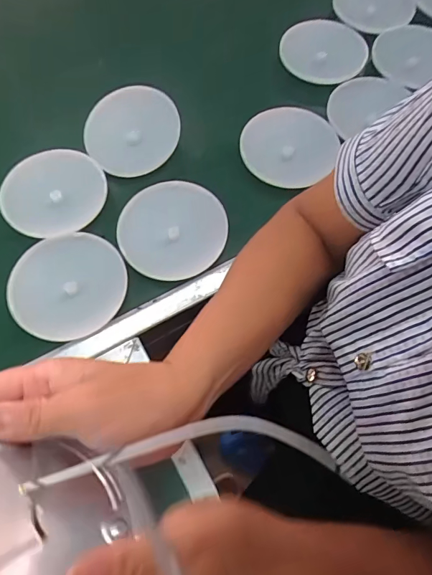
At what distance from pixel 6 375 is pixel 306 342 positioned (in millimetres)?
263

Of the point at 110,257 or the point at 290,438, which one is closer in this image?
the point at 290,438

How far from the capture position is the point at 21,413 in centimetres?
20.9

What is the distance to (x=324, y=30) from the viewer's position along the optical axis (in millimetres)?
546

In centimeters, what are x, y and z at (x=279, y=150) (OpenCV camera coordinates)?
(7.4, -16.0, 48.2)

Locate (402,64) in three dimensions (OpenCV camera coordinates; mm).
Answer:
(241, -288, 536)

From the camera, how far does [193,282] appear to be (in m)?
0.417

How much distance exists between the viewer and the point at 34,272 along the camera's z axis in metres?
0.407

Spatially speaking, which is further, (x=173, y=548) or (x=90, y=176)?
(x=90, y=176)

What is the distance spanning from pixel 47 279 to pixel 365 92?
0.433m

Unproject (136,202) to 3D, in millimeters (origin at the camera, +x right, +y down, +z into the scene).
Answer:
(-84, -90, 441)

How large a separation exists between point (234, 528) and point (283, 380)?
21.9cm

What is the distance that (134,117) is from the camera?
48.8cm

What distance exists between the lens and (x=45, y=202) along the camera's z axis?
0.456m

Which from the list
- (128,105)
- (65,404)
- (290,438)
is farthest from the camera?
(128,105)

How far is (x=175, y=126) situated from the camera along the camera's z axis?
1.564 feet

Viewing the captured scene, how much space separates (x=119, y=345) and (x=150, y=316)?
4.1 cm

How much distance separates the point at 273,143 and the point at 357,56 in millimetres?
196

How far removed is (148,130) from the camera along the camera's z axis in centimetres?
49.0

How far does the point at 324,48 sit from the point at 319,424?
47.3cm

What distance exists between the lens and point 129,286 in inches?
16.63

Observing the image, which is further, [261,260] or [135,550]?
[261,260]

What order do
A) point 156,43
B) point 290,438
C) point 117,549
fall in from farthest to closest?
point 156,43 > point 290,438 > point 117,549
